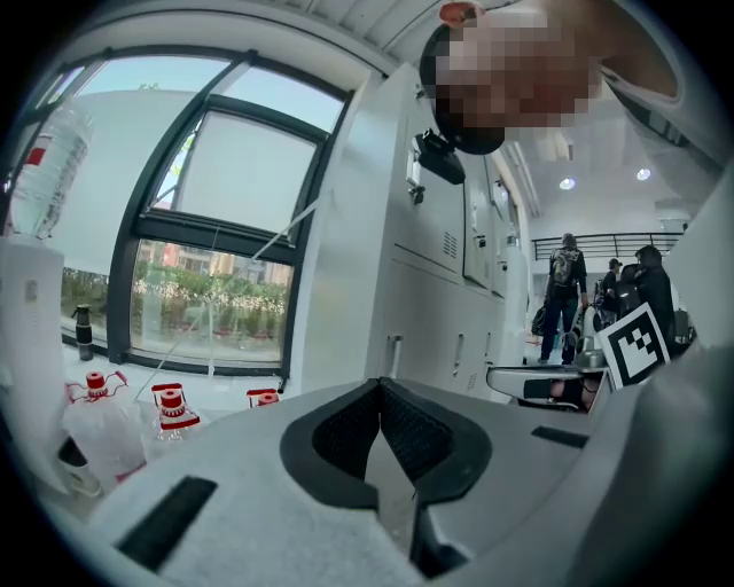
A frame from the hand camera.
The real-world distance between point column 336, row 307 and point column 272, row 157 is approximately 105.0 cm.
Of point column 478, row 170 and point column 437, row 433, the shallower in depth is point column 437, row 433.
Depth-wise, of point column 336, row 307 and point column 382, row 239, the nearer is point column 382, row 239.
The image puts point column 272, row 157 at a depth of 79.4 cm.
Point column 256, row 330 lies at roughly 81.4 cm from the camera.
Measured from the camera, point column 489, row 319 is 64.7 cm away.
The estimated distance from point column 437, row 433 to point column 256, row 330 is 99.7 cm.
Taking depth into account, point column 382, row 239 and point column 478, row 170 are 74.1 cm apart.
